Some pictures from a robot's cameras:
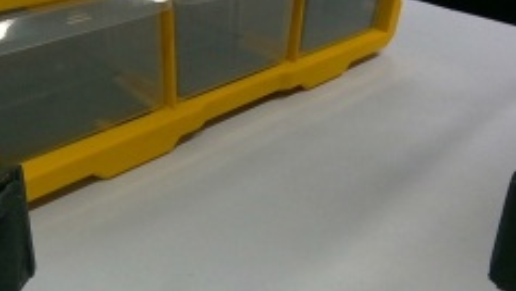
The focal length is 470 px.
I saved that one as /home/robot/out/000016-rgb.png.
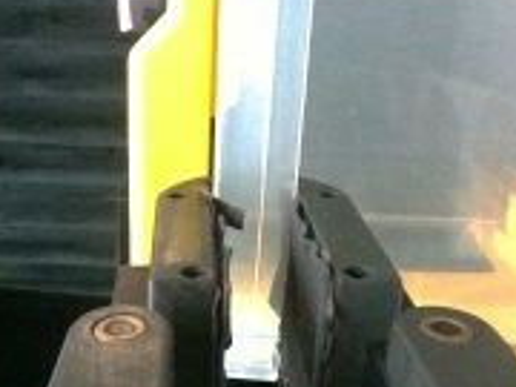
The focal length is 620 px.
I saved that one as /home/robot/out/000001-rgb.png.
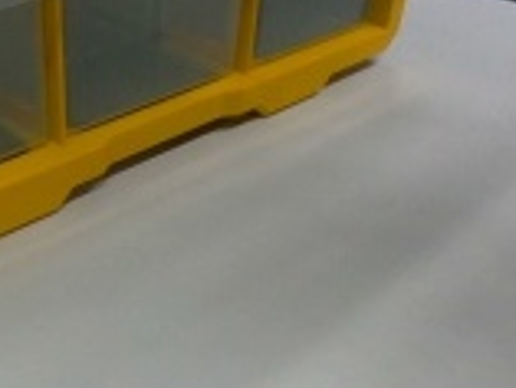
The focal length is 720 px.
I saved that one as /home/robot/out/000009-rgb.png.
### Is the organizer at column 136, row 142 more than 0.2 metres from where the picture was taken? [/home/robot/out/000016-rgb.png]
Yes

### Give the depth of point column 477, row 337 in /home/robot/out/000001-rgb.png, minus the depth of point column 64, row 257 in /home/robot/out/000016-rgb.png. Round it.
-0.15 metres

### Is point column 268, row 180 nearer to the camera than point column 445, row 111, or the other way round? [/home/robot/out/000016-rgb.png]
Point column 268, row 180

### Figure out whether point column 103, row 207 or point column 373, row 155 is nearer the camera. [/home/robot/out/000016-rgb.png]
Point column 103, row 207

